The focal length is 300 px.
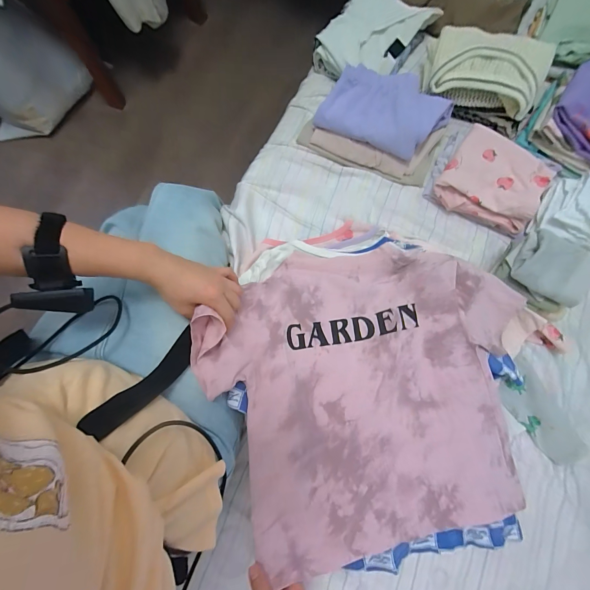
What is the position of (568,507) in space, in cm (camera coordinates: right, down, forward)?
(42.8, 33.3, 46.9)

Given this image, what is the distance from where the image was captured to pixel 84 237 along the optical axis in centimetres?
33.5

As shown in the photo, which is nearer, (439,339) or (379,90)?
(439,339)

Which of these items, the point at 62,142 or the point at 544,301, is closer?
the point at 544,301

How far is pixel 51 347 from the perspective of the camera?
1.352 feet

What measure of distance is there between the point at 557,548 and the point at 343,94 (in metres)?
0.83

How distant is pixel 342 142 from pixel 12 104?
116.0 cm

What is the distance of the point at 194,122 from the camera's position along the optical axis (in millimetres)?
1211

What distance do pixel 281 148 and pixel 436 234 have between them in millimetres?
349

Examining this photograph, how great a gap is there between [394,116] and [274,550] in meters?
0.70

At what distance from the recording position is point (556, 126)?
0.53m

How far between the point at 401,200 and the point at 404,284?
0.18 metres

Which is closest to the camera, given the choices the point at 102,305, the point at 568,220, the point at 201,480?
the point at 201,480

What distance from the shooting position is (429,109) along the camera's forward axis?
20.93 inches

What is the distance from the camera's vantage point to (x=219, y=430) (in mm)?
391

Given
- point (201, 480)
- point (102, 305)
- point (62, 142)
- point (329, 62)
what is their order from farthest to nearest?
point (62, 142), point (329, 62), point (102, 305), point (201, 480)

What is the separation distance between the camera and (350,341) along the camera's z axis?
488mm

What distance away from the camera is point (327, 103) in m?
0.56

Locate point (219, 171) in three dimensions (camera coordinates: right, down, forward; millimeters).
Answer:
(-348, -569, 1382)

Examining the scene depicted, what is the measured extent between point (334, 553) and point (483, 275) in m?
0.46

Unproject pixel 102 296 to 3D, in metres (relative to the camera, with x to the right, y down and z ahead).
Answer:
(-0.288, 0.003, 0.448)

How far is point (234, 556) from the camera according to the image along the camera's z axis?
450 millimetres

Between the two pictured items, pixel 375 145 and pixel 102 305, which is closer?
pixel 102 305
